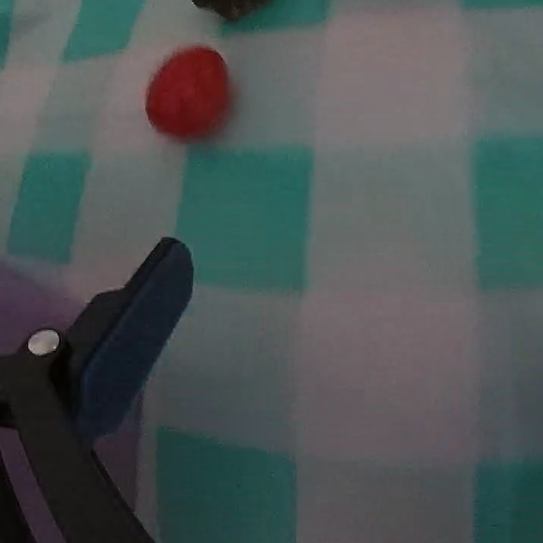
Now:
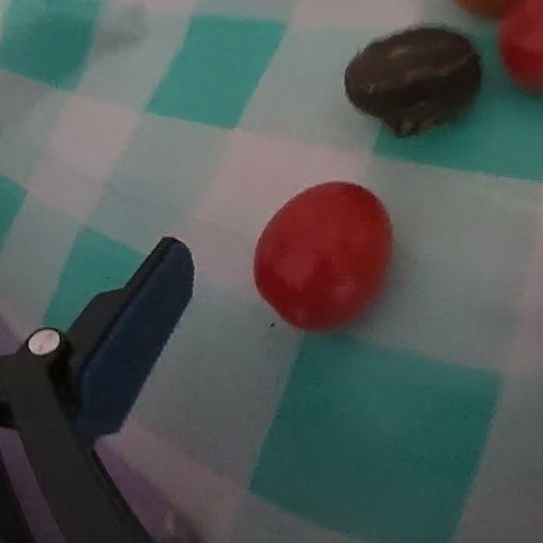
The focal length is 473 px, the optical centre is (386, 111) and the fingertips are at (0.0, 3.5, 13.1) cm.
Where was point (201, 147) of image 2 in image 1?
[103, 68]
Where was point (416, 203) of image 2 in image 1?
[244, 56]
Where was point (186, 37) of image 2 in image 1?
[81, 4]
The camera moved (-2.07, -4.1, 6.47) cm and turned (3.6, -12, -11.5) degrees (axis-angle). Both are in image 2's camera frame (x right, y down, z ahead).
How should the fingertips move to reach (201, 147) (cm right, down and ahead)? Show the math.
Same point in image 1: (103, 68)
Lens distortion: too large to triangulate
Depth: about 15.3 cm
Right of the camera: about -6.3 cm
Down from the camera: about 1.2 cm
Offset = (right, down, depth) - fingertips = (-6.3, 1.2, 15.3) - (0.0, 3.5, 13.1) = (-6.3, -2.3, 2.2) cm
Is that point where the fingertips would close? no
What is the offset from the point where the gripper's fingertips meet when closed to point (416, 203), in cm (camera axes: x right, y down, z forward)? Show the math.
Same point in image 1: (244, 56)
Lens distortion: small
Corrected for the turn = (244, 56) rotated by (-3.6, 12, 11.5) degrees = (357, 71)
Shift in y = 71 - 203 = -132 px
Pixels from centre = 71 - 111 = -40 px
Depth = (focal length * move down - pixels from centre * move ahead) / shift = (473 * (-4.1) - (-40) * 6.47) / (-132) = (-1939.3 - (-258.8)) / (-132) = -1680.5 / (-132) = 12.7 cm
Right of the camera = (x - centre x) * depth / focal length = (416 - 386) * 12.7 / 473 = 0.8 cm
Down from the camera = (y - centre y) * depth / focal length = (203 - 111) * 12.7 / 473 = 2.5 cm
Offset = (right, down, depth) - fingertips = (0.8, 2.5, 12.7) - (0.0, 3.5, 13.1) = (0.8, -1.0, -0.4) cm
Is that point where the fingertips would close? maybe
